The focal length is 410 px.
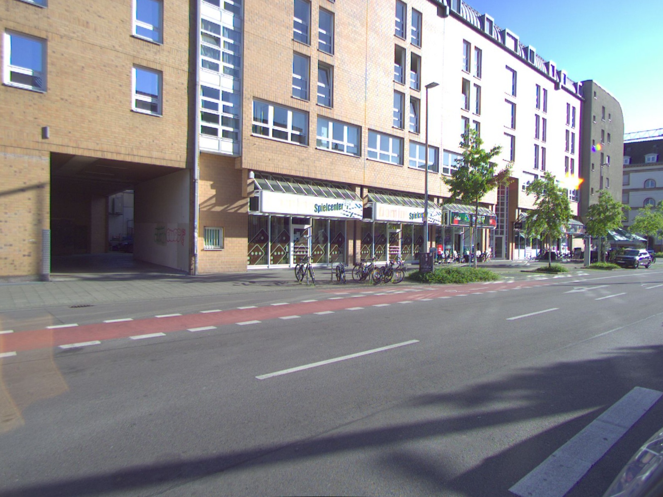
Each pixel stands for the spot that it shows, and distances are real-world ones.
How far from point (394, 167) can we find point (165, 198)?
13.7 m

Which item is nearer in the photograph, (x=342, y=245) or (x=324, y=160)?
(x=324, y=160)

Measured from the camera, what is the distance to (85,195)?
28.8 meters

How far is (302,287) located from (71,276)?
829cm

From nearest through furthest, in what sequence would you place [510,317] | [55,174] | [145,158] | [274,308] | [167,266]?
[510,317]
[274,308]
[145,158]
[167,266]
[55,174]

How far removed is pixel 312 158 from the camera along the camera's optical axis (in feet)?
70.0

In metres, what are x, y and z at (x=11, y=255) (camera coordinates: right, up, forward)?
(-10.45, -0.23, 13.25)

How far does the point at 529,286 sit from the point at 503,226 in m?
24.2

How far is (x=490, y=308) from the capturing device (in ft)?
33.3

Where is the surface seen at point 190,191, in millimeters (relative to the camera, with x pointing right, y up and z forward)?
(-5956, 2317, 17251)

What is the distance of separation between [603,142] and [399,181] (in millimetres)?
37516

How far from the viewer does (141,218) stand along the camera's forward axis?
2233cm

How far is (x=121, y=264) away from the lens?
19547mm

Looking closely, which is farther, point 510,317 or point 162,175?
point 162,175

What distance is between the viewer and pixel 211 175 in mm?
18430

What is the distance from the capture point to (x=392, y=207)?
81.5ft

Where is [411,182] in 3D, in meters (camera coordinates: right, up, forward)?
(5.23, 4.10, 26.84)

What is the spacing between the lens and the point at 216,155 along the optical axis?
18607 mm

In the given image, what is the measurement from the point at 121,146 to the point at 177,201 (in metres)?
3.54

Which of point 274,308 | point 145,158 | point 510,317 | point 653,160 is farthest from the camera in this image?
point 653,160

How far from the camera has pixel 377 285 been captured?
53.0ft

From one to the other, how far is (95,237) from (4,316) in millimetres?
23411

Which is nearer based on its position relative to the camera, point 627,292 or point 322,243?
point 627,292
